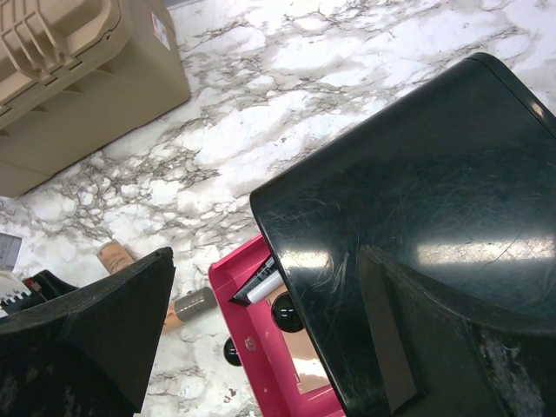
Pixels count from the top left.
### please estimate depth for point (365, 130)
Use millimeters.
That's 238 millimeters.

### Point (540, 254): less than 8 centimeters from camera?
no

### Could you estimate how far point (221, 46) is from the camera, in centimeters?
I'd estimate 54.8 centimeters.

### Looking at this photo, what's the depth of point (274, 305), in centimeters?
25.4 centimeters, roughly.

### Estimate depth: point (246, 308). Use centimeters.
Around 35.1 centimeters.

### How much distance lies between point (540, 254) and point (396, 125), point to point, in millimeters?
Straight line: 111 millimeters.

